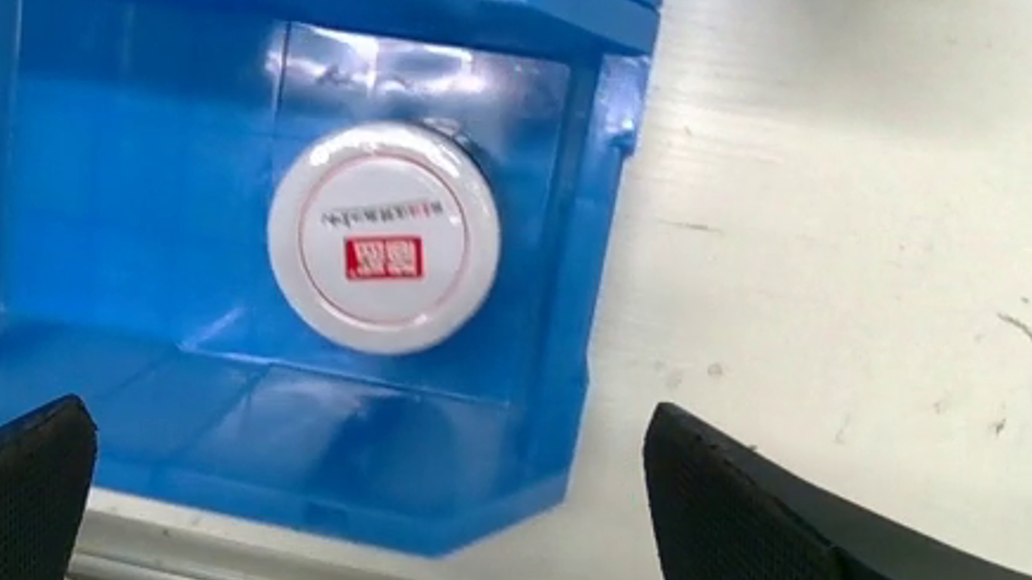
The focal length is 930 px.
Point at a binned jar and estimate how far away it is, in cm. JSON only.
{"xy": [384, 237], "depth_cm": 24.1}
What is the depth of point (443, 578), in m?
0.36
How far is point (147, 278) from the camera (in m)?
0.35
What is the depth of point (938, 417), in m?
0.33
